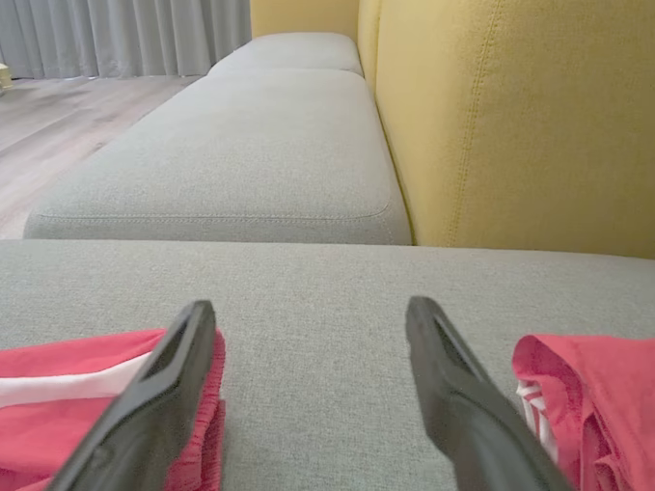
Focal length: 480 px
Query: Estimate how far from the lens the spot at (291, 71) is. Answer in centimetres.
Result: 144.7 centimetres
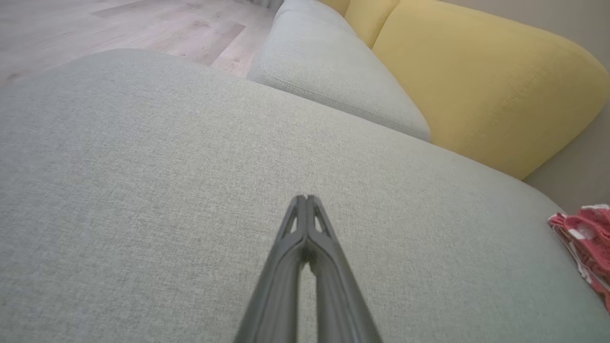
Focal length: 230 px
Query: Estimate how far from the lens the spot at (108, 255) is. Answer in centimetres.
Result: 14.7 centimetres
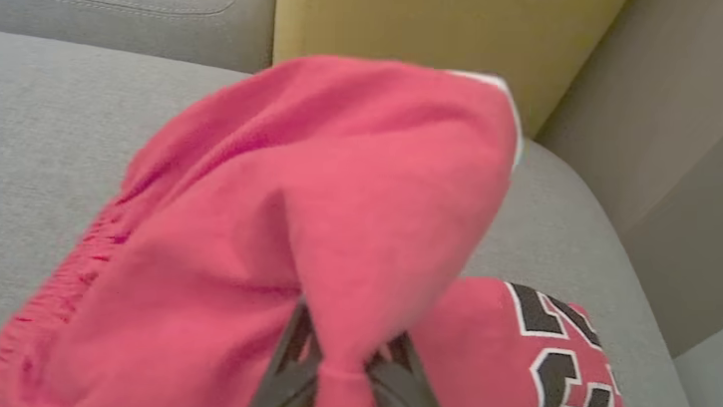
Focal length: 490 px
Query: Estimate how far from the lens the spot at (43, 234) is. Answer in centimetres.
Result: 24.2 centimetres
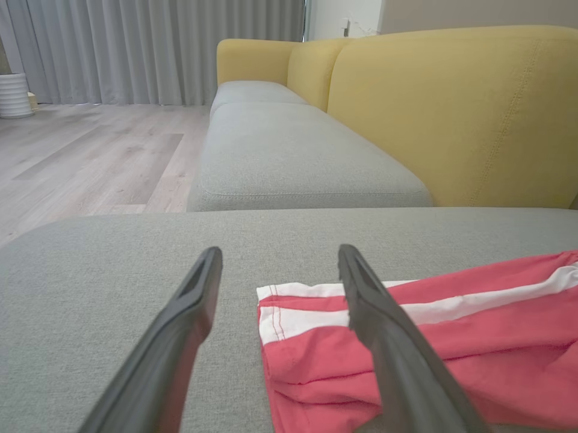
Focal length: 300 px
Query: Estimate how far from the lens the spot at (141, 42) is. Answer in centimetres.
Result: 311.6 centimetres
